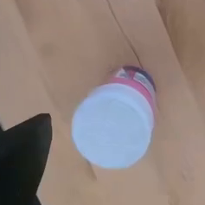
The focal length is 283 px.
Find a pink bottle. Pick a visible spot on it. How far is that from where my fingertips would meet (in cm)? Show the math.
Where the fingertips would meet: at (150, 124), depth ≈ 10.9 cm
Pink bottle: at (114, 124), depth ≈ 12.8 cm
Forward = object depth - fingertip depth = 12.8 - 10.9 = 1.9 cm
Right of the fingertips ≈ -1.4 cm
Down from the fingertips ≈ 0.3 cm
Distance = √(forward² + right² + down²) = √(1.9² + (-1.4)² + 0.3²) = 2.4 cm
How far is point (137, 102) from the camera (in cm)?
13.1
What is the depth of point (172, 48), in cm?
19.4
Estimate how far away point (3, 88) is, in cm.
22.0
